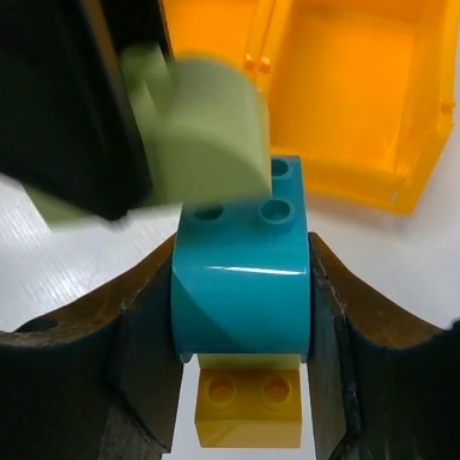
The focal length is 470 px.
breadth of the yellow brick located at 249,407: 3 centimeters
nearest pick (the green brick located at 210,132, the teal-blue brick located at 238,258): the green brick
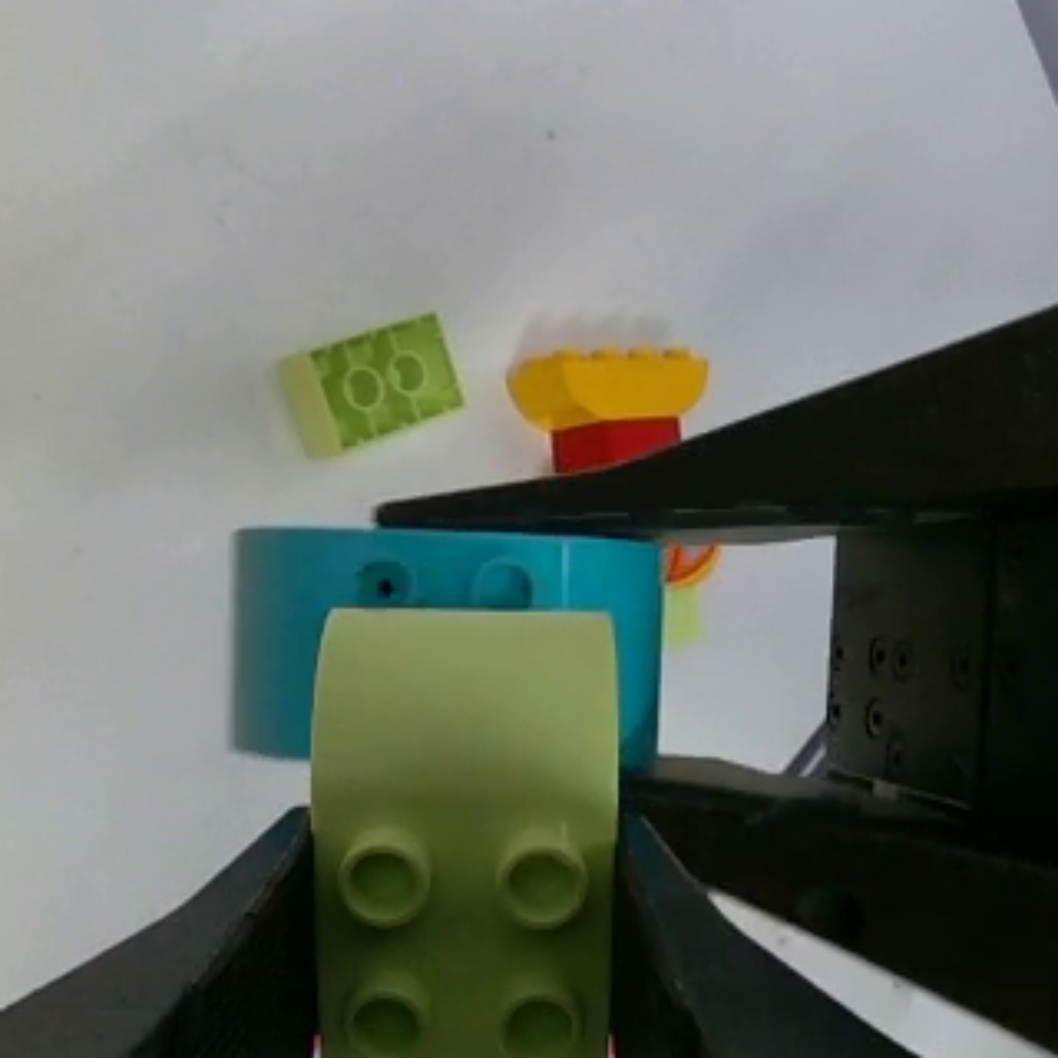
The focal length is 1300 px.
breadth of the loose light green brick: 3 centimeters
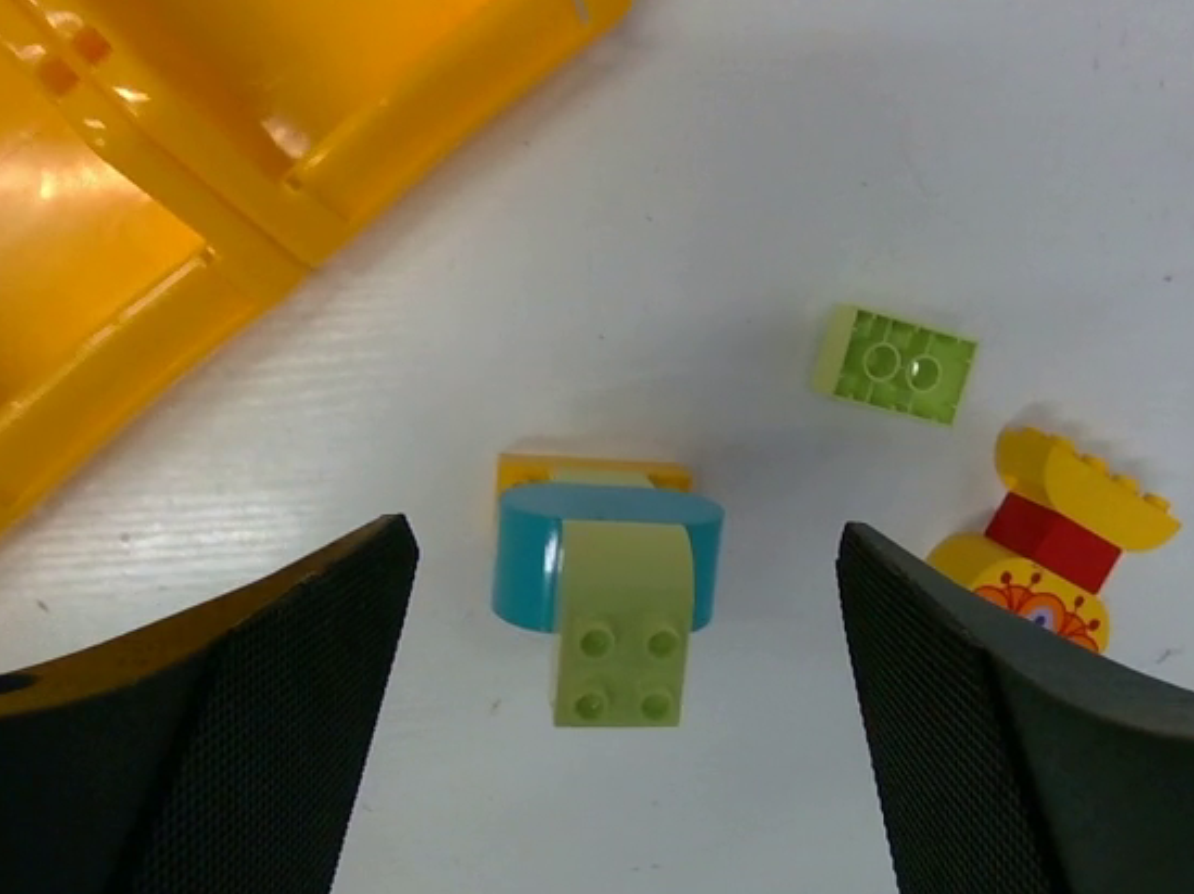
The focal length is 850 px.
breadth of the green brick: 3 centimeters
